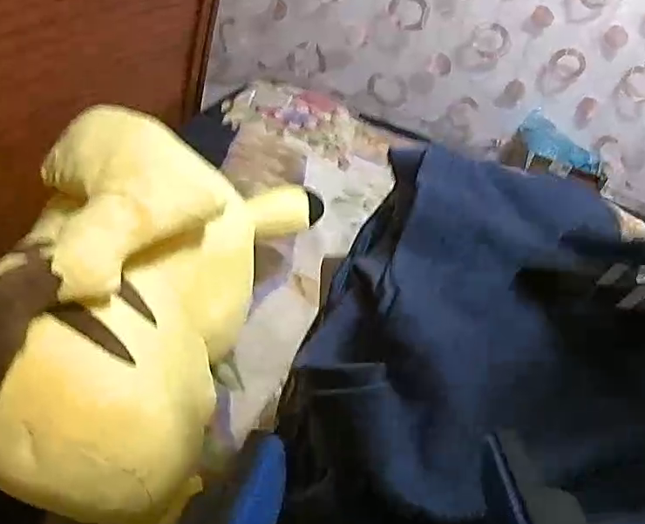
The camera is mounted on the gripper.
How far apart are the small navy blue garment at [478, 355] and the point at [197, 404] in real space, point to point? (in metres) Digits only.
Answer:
0.294
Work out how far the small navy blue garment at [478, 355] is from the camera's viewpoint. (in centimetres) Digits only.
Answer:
18.2
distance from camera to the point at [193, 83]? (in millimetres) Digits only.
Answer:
1112
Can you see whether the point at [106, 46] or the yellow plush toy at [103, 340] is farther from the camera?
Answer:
point at [106, 46]
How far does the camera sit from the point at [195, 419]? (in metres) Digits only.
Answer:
0.405
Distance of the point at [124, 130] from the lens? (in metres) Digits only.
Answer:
0.441
